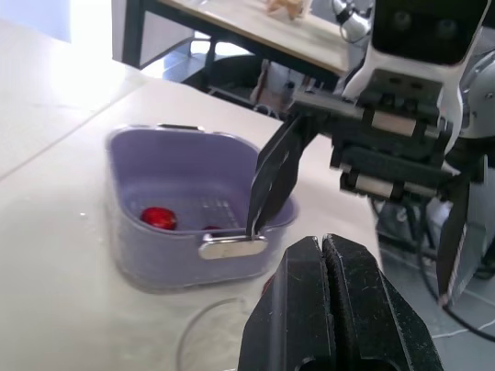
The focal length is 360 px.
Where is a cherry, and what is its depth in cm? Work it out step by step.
Location: (158, 217)
Edges: (141, 213), (175, 221)
Size in the image = sqrt((175 - 141)^2 + (221 - 213)^2) = 35 px
True size: about 2.9 cm
Depth = focal length * true size / size in the image = 360 * 2.9 / 35 = 29.8 cm
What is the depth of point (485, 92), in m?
0.23
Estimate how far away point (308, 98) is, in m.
0.16
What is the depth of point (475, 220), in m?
0.13
